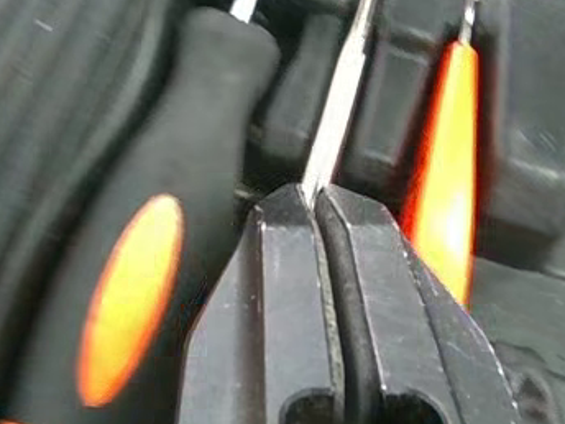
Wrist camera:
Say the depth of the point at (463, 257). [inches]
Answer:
4.1 inches
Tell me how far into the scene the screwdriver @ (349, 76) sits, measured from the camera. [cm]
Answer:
11.8 centimetres
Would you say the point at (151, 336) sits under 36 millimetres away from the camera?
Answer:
no
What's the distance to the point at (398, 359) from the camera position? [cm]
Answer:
6.3 centimetres
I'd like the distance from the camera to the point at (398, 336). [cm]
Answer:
6.5 centimetres
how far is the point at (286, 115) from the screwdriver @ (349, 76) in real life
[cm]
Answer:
1.4 centimetres
